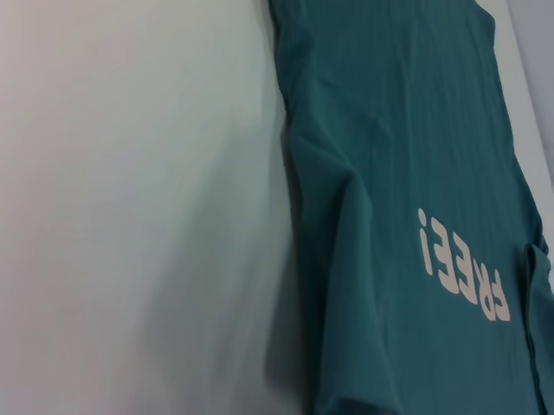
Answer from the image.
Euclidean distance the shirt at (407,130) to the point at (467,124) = 180 millimeters
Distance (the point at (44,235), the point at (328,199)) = 124 millimeters
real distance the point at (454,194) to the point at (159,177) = 320 millimeters
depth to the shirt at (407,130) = 392 millimeters
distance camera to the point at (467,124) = 540 millimeters
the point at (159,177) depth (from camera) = 184 millimeters
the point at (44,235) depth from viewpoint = 145 millimeters
